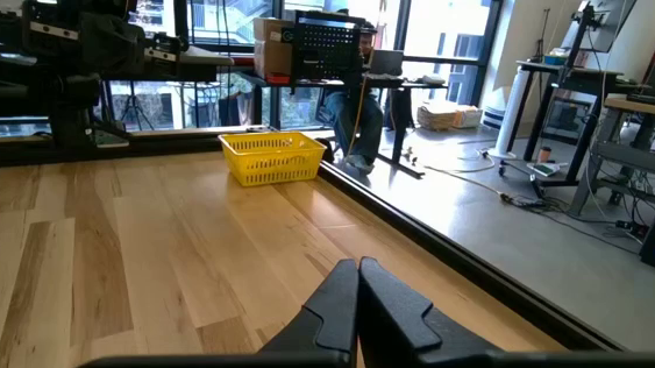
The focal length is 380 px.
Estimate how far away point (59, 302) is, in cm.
32.2
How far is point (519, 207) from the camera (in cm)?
286.0
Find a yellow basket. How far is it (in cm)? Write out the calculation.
Location: (273, 156)
Opposite edges: (226, 161), (321, 155)
Span in pixels = √((321 − 226)² + (161 − 155)²) = 95 px
Actual span ≈ 15.3 cm
Depth = focal length × actual span ÷ span in pixels = 380 × 15.3 ÷ 95 = 61.2 cm
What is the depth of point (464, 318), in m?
0.348
